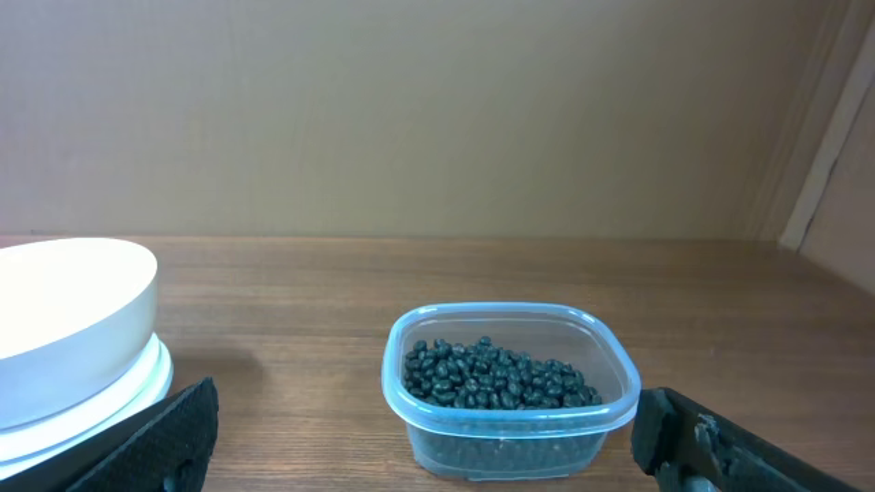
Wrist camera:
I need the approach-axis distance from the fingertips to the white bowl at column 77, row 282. roughly 9.6 in
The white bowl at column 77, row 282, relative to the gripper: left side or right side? left
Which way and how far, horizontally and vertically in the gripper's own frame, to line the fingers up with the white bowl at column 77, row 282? left by 11.7 in and down by 4.2 in
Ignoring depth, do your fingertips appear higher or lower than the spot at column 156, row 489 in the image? higher
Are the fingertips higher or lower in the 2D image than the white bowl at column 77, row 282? lower
